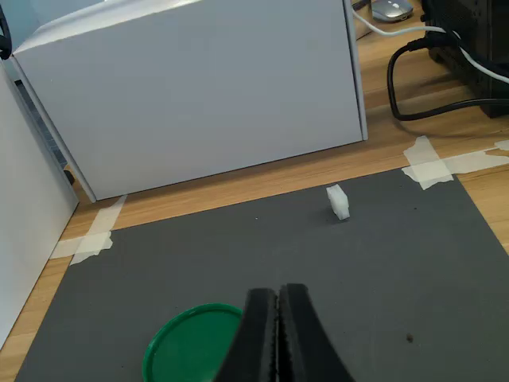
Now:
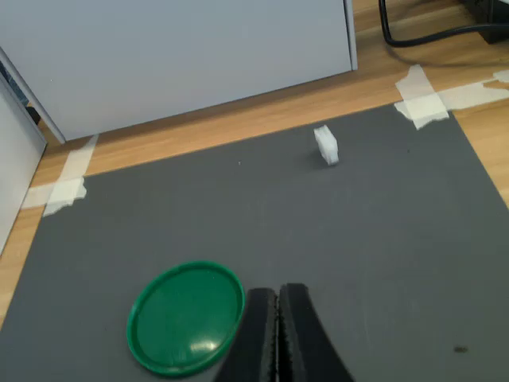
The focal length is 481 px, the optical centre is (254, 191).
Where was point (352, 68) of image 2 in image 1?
[363, 138]
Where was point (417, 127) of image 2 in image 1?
[424, 188]
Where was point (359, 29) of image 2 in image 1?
[369, 106]
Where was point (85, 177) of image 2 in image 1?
[112, 231]
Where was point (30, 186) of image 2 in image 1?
[60, 239]
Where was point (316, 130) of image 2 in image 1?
[328, 189]
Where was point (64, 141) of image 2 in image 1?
[95, 200]
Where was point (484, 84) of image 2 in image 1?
[486, 152]
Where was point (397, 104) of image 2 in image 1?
[404, 169]
